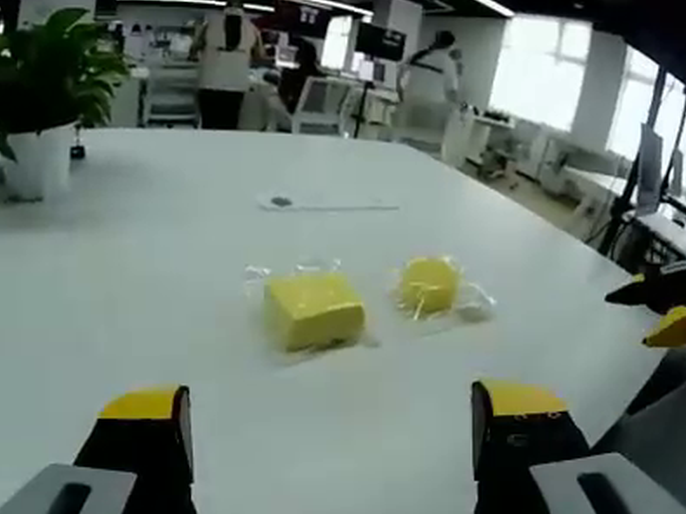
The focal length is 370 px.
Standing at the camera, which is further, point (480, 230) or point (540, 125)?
point (540, 125)

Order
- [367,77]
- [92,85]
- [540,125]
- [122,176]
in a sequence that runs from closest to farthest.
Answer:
[92,85]
[122,176]
[367,77]
[540,125]

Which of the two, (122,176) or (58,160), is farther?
(122,176)

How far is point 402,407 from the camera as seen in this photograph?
0.318 metres

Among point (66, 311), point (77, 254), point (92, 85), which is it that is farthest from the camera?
point (92, 85)

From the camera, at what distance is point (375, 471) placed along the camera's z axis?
254 mm

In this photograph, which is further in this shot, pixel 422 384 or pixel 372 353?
pixel 372 353

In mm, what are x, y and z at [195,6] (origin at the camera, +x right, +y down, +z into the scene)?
(-2593, -4324, 4945)

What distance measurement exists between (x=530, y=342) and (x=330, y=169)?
2.176 ft

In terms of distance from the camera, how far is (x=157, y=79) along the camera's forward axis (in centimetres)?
250.9

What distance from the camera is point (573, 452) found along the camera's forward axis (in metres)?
0.061

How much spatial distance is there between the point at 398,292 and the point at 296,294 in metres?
0.166

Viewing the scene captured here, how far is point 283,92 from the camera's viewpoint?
2926mm

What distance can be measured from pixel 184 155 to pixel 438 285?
68.8 centimetres

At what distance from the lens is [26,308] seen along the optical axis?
29.0 centimetres

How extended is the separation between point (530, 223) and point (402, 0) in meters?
6.759

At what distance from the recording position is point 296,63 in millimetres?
2921

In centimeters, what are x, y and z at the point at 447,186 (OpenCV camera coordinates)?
(29.3, -19.3, 98.9)

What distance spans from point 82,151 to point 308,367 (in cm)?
75.0

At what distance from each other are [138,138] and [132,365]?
0.843 metres

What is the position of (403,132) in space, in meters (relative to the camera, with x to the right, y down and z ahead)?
(0.567, -1.135, 3.223)

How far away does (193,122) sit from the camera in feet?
9.163

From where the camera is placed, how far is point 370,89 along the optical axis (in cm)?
371.7
